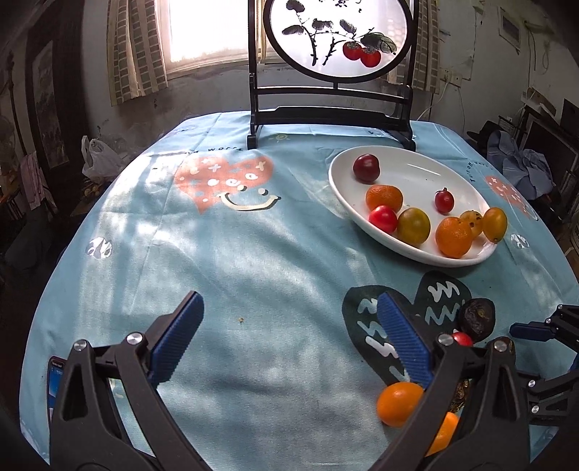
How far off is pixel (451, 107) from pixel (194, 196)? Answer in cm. 136.4 cm.
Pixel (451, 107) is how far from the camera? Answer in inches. 34.3 in.
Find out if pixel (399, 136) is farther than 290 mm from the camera Yes.
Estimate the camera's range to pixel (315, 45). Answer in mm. 333 mm.
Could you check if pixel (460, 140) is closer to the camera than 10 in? No.
